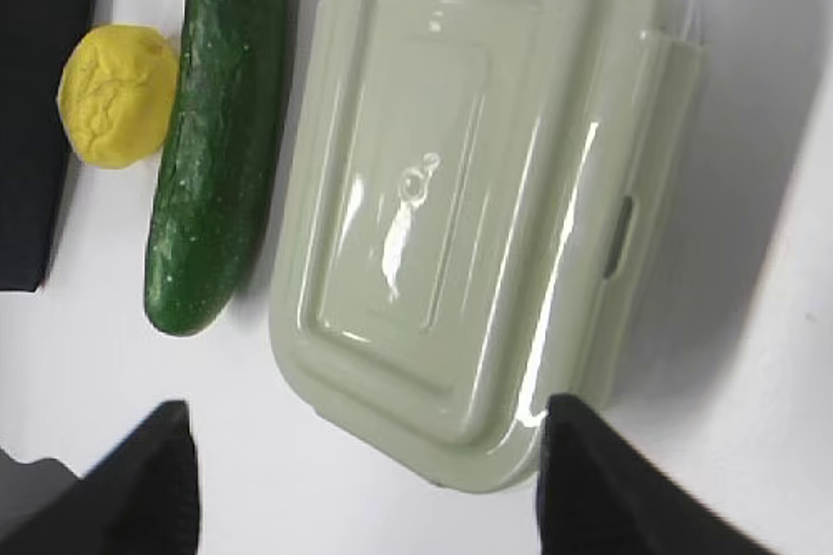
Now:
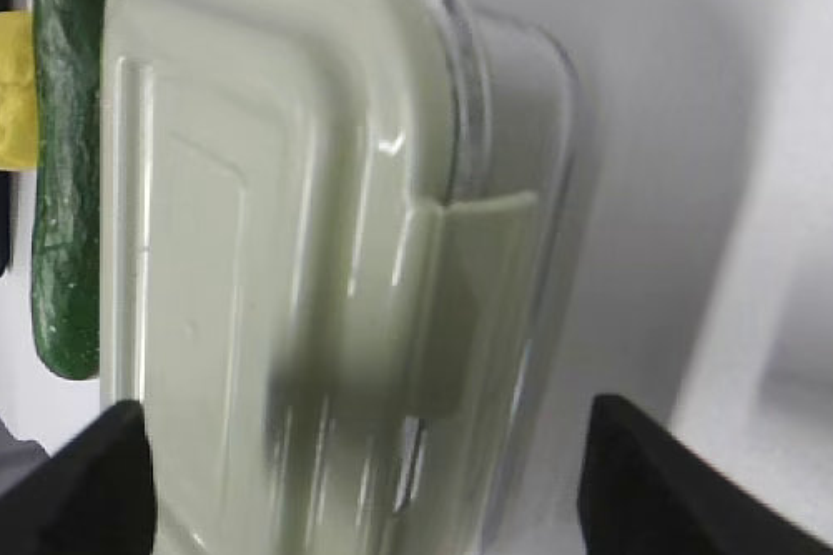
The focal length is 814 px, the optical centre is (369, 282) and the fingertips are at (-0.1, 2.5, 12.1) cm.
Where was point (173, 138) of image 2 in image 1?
[410, 39]
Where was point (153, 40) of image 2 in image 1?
out of view
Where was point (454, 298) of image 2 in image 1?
[663, 113]
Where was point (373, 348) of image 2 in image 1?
[610, 147]
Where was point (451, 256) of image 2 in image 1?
[667, 77]
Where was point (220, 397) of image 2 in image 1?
[440, 233]
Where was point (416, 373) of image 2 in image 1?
[635, 167]
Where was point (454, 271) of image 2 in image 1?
[666, 89]
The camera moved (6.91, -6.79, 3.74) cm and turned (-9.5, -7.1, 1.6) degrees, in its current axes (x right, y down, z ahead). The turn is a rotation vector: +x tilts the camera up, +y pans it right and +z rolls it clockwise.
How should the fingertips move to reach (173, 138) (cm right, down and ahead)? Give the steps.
Same point in image 1: (410, 39)
Lens distortion: small
Without the rotation = (410, 39) rotated by (9.5, 7.1, -1.6) degrees = (509, -125)
Shift in x = 509 − 173 = 336 px
Pixels from centre = 509 − 369 = 140 px
Depth = (focal length × move right − pixels from centre × move ahead) / shift = (814 × 6.91 − 140 × 3.74) / 336 = (5624.74 − 523.6) / 336 = 5101.14 / 336 = 15.2 cm
Right of the camera = (x − centre x) × depth / focal length = (173 − 369) × 15.2 / 814 = -3.7 cm
Down from the camera = (y − centre y) × depth / focal length = (138 − 282) × 15.2 / 814 = -2.7 cm
Offset = (right, down, depth) − fingertips = (-3.7, -2.7, 15.2) − (-0.1, 2.5, 12.1) = (-3.6, -5.2, 3.1) cm
Would the fingertips close on that exact spot? no
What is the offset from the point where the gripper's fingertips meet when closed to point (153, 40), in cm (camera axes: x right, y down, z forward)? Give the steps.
Same point in image 1: out of view, so can't triangulate
Estimated depth ≈ 15.1 cm
Right of the camera = (x − centre x) × depth / focal length = (153 − 369) × 15.1 / 814 = -4.0 cm
Down from the camera = (y − centre y) × depth / focal length = (40 − 282) × 15.1 / 814 = -4.5 cm
Offset = (right, down, depth) − fingertips = (-4.0, -4.5, 15.1) − (-0.1, 2.5, 12.1) = (-3.9, -7.0, 3.0) cm
Would the fingertips close on that exact spot? no
